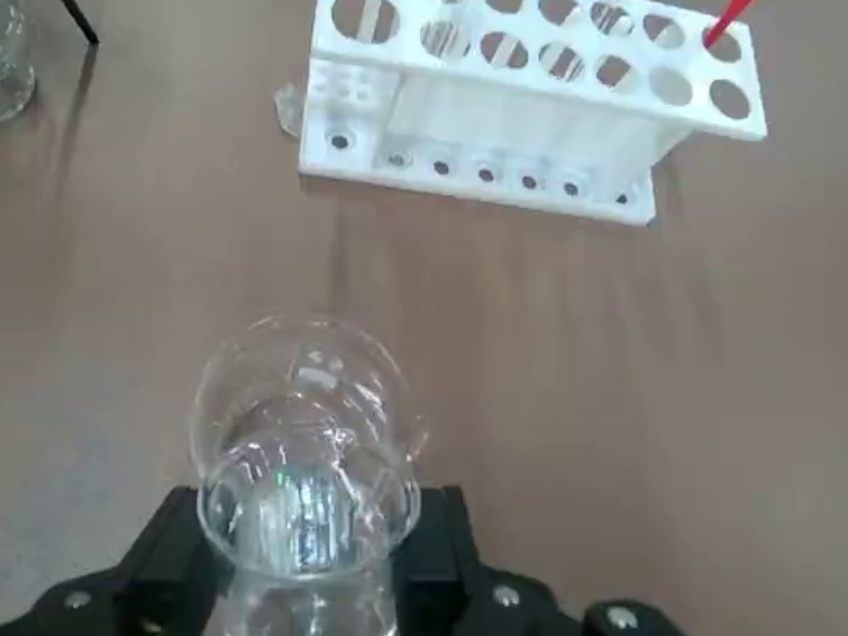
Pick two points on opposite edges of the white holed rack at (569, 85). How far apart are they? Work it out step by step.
Physical size ~ 22.1 cm
Opposite edges: (311, 53), (766, 124)
Size in the image = sqrt((766 - 311)**2 + (124 - 53)**2) = 461 px
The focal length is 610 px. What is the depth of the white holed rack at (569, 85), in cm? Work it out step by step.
Depth = focal length * physical size / size in the image = 610 * 22.1 / 461 = 29.2 cm
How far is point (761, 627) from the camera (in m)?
0.307
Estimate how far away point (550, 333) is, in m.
0.342
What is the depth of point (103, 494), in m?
0.278
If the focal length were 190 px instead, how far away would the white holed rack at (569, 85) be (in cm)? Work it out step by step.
Depth = focal length * physical size / size in the image = 190 * 22.1 / 461 = 9.1 cm
